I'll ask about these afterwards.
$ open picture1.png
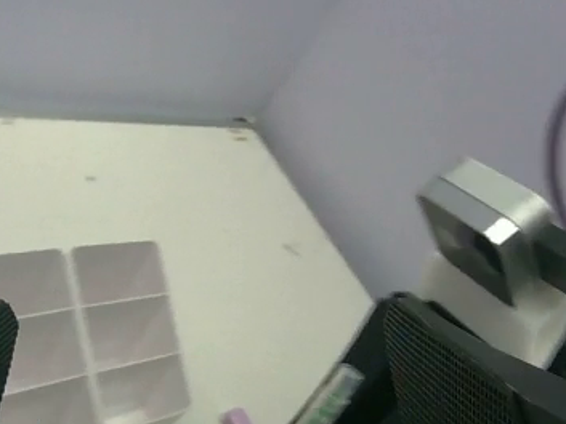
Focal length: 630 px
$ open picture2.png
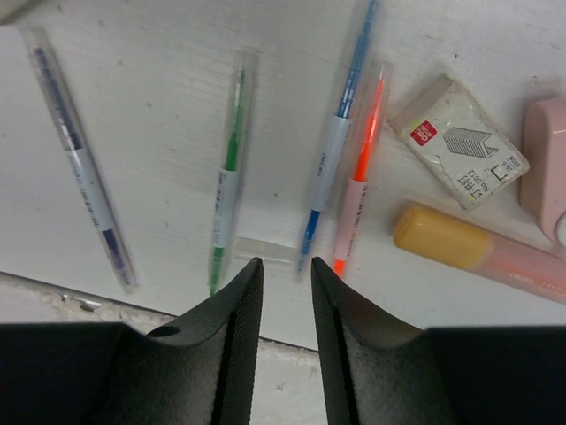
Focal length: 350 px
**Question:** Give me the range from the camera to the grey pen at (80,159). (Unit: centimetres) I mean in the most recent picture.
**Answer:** Roughly 17.6 cm from the viewpoint.

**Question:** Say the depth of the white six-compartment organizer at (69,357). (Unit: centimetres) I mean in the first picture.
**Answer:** 50.1 cm.

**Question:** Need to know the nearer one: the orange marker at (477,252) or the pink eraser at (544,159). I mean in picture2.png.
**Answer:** The pink eraser.

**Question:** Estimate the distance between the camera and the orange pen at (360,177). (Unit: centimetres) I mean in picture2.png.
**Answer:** 16.4 cm or so.

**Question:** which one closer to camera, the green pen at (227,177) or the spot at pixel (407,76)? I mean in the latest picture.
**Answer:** It's the spot at pixel (407,76).

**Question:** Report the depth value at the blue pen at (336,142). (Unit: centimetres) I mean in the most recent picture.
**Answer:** That's 15.4 cm.

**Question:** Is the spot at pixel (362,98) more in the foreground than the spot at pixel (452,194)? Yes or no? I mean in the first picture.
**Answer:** No.

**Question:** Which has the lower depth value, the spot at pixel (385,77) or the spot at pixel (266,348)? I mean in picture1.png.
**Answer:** The spot at pixel (266,348), I think.

